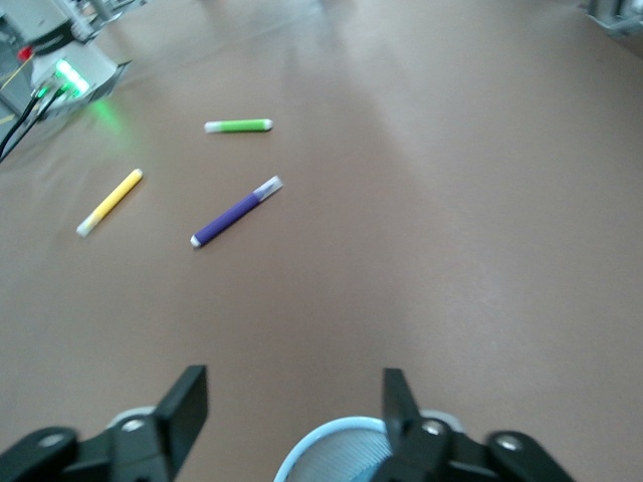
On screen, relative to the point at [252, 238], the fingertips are lower.
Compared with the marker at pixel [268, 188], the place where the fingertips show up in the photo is lower.
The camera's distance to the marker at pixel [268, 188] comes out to 19.3 inches.
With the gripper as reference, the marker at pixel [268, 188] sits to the left.
